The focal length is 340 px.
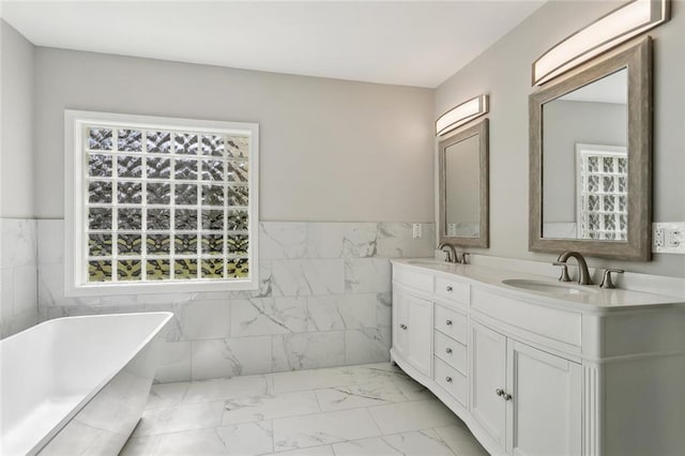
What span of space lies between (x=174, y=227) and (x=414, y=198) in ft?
7.20

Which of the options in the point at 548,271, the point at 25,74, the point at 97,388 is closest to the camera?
the point at 97,388

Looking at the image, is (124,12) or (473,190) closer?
(124,12)

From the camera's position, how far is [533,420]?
150cm

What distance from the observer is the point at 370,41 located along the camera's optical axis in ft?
8.10

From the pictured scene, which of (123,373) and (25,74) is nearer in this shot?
(123,373)

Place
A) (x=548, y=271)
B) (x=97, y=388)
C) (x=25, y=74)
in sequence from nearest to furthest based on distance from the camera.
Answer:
1. (x=97, y=388)
2. (x=548, y=271)
3. (x=25, y=74)

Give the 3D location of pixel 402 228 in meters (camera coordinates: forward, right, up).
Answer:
(3.26, 0.58, -0.01)

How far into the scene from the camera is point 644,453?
51.0 inches

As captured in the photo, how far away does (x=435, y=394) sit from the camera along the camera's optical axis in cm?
235

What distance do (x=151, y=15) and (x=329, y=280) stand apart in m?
2.34

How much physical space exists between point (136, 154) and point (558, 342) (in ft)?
10.3

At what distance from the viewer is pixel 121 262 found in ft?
9.23

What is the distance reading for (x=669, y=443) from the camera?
4.36 feet

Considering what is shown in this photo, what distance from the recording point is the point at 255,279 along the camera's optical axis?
293 cm

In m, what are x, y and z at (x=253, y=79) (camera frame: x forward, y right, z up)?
(2.95, -0.78, 1.29)

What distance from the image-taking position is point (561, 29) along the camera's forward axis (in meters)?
1.95

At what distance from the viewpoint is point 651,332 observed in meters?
1.30

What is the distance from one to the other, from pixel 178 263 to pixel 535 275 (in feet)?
8.94

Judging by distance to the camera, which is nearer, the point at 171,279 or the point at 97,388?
the point at 97,388

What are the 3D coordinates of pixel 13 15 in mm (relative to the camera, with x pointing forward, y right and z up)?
(2203, -2144, 1384)

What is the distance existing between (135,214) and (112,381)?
1675 mm

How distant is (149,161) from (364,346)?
2.50 metres
